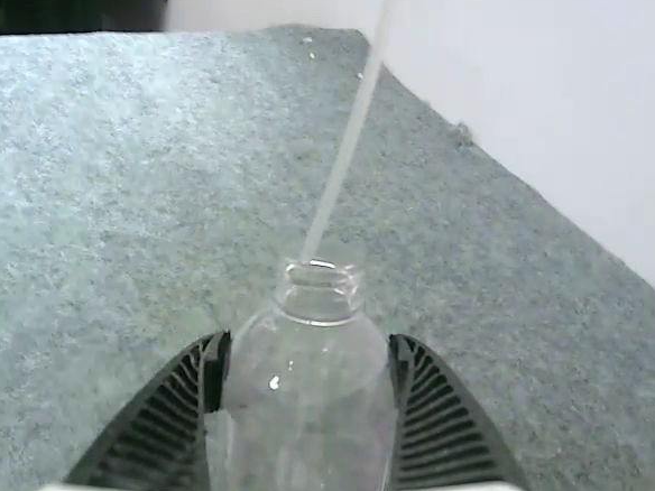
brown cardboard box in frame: false
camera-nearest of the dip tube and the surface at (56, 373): the surface at (56, 373)
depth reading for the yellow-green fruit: can't see any yellow-green fruit
